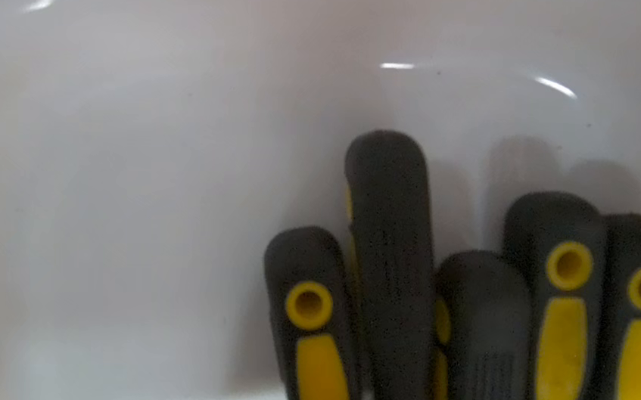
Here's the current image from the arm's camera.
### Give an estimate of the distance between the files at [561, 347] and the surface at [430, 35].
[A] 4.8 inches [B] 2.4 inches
B

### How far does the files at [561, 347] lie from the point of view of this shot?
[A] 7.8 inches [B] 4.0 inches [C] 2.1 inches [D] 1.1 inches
B

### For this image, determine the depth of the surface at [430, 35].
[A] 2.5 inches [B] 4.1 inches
B

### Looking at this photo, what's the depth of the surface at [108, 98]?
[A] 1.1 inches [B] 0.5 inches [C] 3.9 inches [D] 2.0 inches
C

